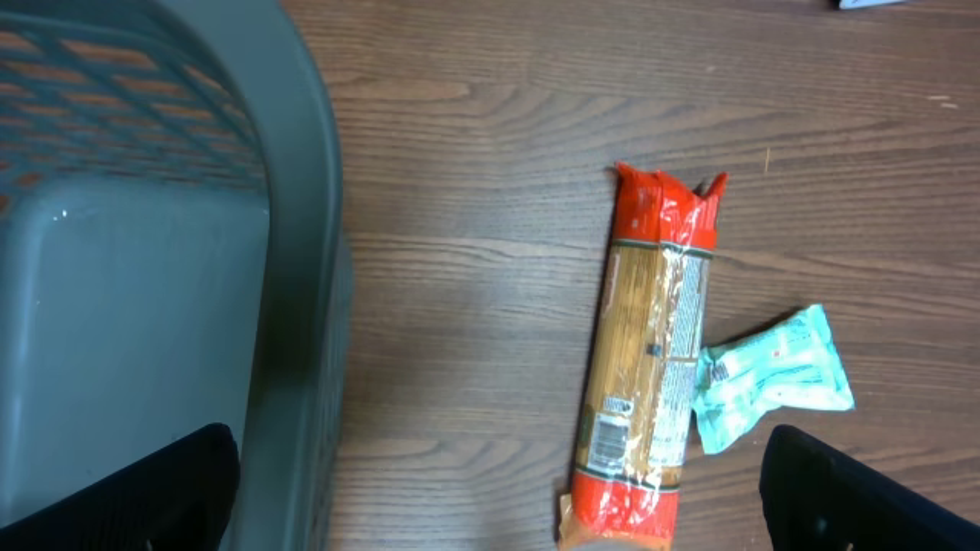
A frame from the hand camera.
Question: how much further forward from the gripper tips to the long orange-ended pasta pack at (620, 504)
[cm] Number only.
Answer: 19.2

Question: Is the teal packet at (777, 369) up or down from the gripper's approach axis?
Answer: down

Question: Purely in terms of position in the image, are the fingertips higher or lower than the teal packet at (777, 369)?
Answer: lower

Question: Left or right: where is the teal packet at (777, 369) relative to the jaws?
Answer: right

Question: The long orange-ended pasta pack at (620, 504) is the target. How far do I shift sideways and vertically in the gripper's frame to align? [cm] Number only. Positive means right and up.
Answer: [+9.9, -25.0]

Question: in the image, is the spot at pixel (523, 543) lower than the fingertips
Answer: yes

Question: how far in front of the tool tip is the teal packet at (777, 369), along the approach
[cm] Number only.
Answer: 24.6

